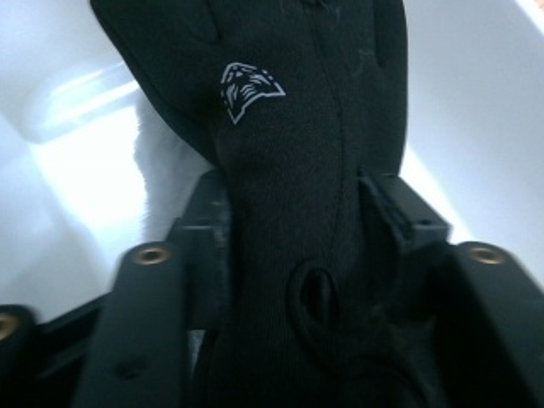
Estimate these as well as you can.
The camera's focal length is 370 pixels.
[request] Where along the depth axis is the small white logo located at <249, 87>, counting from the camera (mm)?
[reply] 100 mm
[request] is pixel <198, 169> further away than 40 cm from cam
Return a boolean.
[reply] false
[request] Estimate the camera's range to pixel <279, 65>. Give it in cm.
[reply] 10.0 cm
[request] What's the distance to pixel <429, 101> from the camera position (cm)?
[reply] 22.6 cm
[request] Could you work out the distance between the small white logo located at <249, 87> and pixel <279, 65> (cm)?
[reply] 1.0 cm
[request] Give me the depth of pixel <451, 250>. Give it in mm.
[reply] 76 mm
